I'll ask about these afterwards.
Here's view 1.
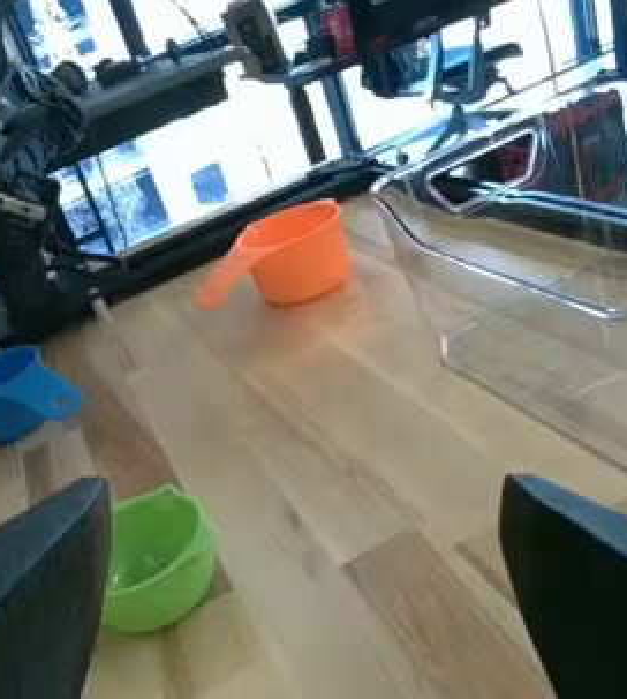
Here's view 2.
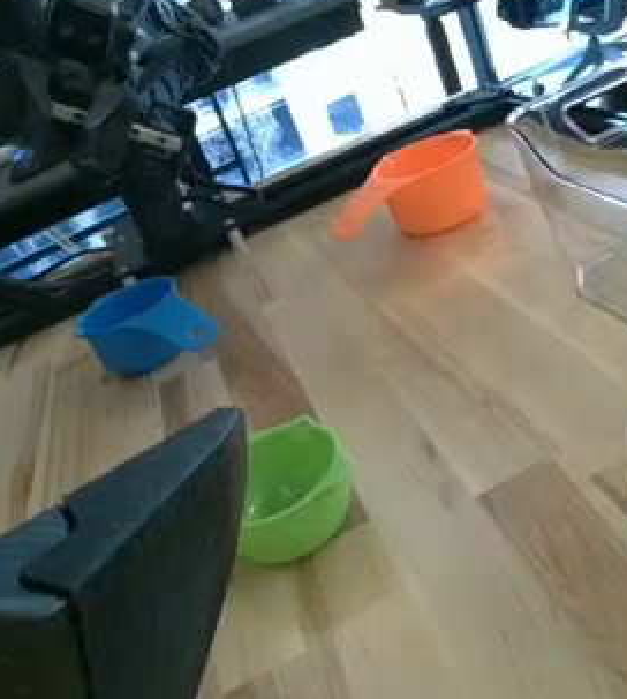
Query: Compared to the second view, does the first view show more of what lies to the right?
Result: Yes.
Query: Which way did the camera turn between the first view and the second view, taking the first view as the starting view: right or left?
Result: Left.
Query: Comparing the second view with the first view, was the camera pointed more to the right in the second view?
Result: No.
